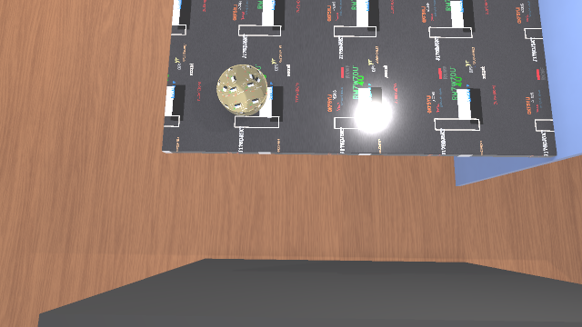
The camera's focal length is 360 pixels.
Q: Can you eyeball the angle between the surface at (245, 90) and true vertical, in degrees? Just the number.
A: 90
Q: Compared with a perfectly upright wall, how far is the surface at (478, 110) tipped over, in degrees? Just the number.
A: 90
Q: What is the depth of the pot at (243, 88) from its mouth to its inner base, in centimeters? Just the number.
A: 7.3
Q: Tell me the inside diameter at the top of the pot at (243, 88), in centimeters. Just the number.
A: 13.4
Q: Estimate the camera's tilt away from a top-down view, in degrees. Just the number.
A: 10
